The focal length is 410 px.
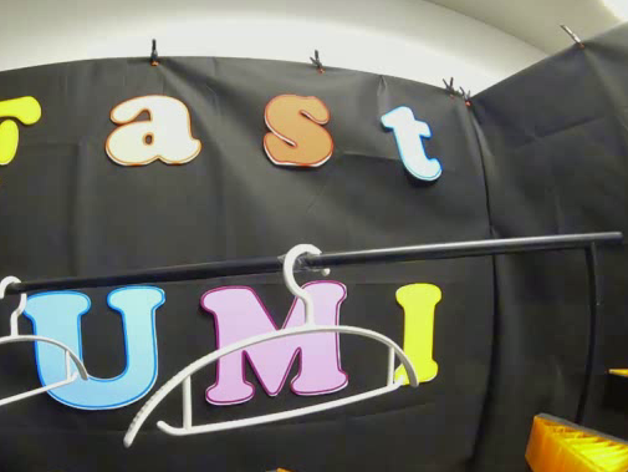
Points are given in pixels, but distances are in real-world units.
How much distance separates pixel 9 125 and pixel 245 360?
2.962 ft

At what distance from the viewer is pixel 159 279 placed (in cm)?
41.9

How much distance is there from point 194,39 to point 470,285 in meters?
1.18

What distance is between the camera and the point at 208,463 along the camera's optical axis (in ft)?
2.33

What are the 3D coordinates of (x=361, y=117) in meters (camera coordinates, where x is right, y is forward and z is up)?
(0.160, 1.121, 0.385)

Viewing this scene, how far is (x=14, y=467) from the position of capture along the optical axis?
0.53 m

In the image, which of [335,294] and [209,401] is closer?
[209,401]

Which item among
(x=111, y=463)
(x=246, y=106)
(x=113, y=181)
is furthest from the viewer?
(x=246, y=106)

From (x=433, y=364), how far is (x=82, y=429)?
87.8 centimetres

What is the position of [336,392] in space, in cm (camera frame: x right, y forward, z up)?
(7.2, 85.2, -39.5)

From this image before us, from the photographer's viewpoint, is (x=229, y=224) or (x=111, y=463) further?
(x=229, y=224)

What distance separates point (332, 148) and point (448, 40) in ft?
3.30

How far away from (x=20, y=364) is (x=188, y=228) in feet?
1.72

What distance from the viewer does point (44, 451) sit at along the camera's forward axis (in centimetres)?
57.6

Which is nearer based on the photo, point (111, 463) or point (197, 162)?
point (111, 463)

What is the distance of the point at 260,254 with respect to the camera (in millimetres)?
913

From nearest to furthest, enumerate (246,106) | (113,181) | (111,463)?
1. (111,463)
2. (113,181)
3. (246,106)

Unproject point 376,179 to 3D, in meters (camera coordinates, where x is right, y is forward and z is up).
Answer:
(0.178, 1.084, 0.173)

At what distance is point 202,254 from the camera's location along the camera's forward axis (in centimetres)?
87.2

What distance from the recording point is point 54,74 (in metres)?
0.87

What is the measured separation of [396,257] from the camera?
0.42 m

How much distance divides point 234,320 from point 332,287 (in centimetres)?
24.8

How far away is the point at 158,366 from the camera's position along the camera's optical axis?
0.74 metres
